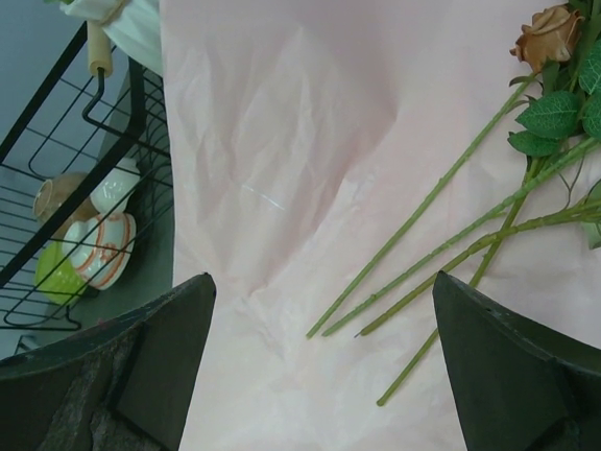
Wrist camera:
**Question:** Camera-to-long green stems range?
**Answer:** 32.7 centimetres.

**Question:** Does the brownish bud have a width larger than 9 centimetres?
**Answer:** No.

